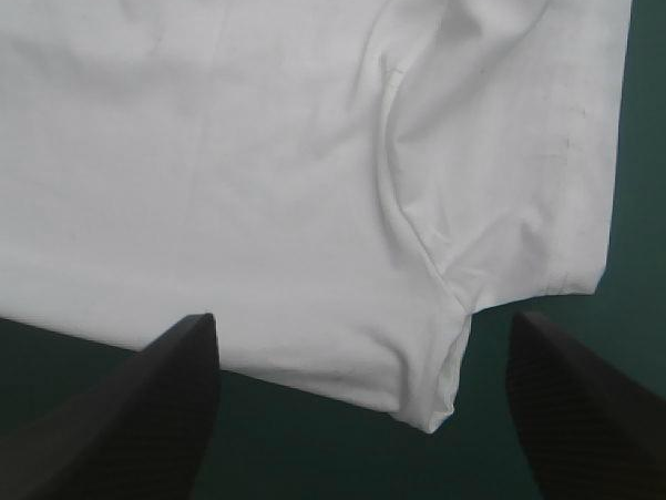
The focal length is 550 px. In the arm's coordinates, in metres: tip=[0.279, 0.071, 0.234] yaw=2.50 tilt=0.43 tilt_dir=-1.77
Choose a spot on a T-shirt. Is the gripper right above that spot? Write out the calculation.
T-shirt: at (277, 133)
Where the gripper would land: (415, 281)
Error right in the image ≈ -0.073 m
Error up in the image ≈ 0.075 m
Image right, in the arm's axes = (cos(yaw), sin(yaw)) = (cos(2.50), sin(2.50)) = (-0.801, 0.598)
Image up, in the arm's axes = (-sin(yaw), cos(yaw)) = (-0.598, -0.801)
Move = error right × image right + error up × image up = -0.073 × (-0.801, 0.598) + 0.075 × (-0.598, -0.801) = (0.014, -0.104) m
New position = tip + move = (0.279, 0.071) + (0.014, -0.104) = (0.293, -0.033) m
Distance to move = √(0.014² + (-0.104)²) = 0.105 m
Lined up (within 0.02 m)? 0.105 ≥ 0.02, so no
